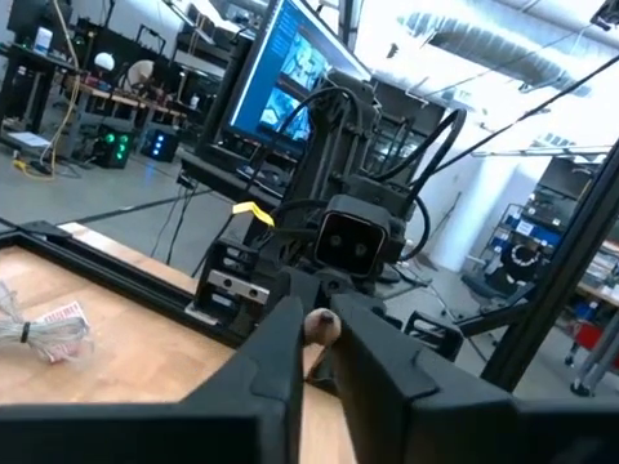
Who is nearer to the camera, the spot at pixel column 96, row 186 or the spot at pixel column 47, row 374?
spot at pixel column 47, row 374
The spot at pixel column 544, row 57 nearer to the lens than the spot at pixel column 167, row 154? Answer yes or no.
yes
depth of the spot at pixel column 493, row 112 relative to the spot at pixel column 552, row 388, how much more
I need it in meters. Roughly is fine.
1.3
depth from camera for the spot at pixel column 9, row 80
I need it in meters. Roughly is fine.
3.7
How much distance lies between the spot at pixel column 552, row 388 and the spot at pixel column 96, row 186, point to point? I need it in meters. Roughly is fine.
4.7
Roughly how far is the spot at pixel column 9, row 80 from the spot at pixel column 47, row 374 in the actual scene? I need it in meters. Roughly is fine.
4.5
